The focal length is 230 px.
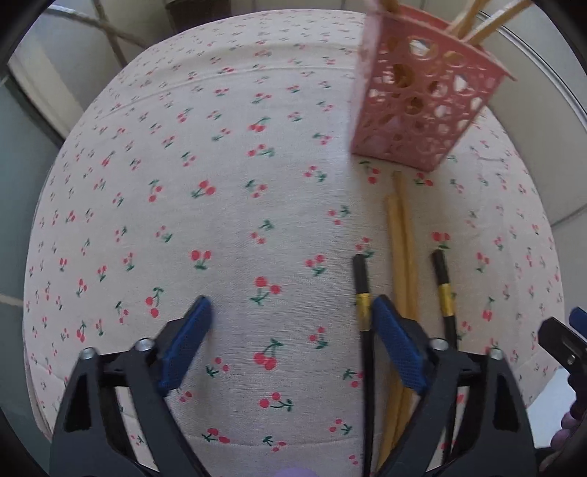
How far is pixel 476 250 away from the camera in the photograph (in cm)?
12.5

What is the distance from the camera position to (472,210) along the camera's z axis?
0.135 metres

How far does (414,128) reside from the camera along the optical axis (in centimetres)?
11.0

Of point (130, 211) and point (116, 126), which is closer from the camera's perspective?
point (130, 211)

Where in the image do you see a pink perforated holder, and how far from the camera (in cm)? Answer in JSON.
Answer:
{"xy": [422, 106], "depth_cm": 9.2}

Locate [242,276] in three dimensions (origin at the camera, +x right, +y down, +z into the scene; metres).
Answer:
(-0.028, 0.020, 0.122)

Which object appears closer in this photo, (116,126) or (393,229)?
(393,229)

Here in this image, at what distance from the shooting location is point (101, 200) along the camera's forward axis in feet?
0.456

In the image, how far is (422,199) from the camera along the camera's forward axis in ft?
0.448

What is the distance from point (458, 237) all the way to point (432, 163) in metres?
0.055

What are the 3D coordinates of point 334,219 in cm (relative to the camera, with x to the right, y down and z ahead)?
(2.4, -1.2, 13.2)

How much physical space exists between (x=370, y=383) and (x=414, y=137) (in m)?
0.147

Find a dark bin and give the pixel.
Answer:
[198,15]

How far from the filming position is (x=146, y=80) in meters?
0.193

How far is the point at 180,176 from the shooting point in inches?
5.61

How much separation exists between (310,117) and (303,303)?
0.443ft

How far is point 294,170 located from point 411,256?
0.091 meters

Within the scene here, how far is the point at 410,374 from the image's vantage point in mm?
65
